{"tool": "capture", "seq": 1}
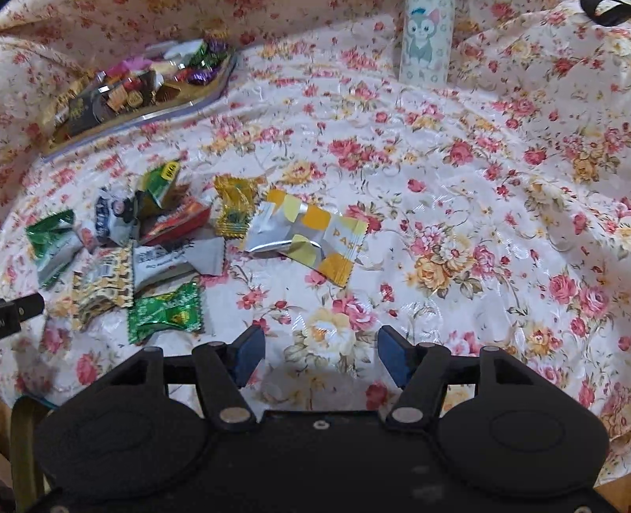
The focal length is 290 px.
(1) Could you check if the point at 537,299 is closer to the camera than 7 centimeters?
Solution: nope
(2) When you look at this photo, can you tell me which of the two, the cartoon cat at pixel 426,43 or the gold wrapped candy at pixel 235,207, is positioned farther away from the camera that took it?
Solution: the cartoon cat
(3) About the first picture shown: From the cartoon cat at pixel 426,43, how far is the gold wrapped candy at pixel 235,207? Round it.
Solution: about 30 centimeters
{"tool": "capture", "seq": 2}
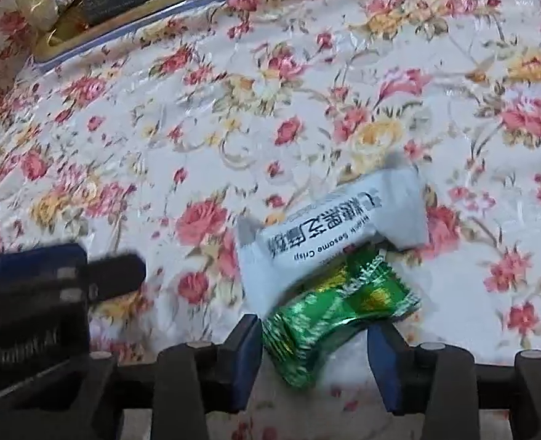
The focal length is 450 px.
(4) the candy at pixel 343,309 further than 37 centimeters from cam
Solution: nope
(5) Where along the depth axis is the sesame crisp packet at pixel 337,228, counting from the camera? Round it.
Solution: about 17 centimeters
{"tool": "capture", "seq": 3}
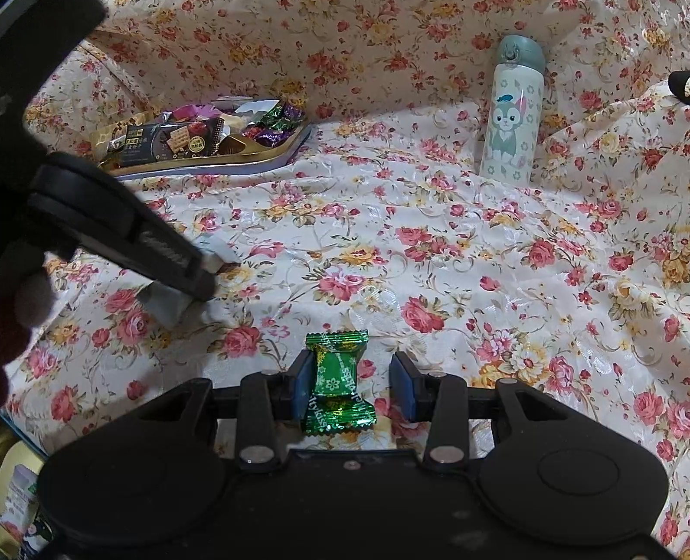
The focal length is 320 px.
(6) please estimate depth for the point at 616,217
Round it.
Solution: about 25 centimeters
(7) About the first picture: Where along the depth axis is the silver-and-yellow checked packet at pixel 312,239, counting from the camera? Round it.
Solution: about 19 centimeters
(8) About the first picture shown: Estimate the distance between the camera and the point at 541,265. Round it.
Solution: about 19 centimeters
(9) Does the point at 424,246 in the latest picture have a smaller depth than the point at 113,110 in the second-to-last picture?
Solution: yep
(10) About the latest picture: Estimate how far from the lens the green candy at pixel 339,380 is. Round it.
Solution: about 13 centimeters
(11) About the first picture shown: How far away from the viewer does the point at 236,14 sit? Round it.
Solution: about 31 centimeters
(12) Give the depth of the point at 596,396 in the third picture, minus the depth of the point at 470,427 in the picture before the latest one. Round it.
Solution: 8 centimeters
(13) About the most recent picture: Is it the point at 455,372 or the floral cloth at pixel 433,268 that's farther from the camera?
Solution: the floral cloth at pixel 433,268
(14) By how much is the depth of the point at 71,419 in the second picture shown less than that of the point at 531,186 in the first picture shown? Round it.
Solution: 14 centimeters
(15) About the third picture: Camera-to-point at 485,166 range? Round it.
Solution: about 34 centimeters
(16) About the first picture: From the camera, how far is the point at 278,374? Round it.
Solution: about 16 centimeters
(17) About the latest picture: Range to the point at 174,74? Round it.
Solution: about 40 centimeters
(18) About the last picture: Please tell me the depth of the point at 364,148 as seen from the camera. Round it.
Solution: about 39 centimeters
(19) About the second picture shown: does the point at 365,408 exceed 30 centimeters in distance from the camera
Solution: nope
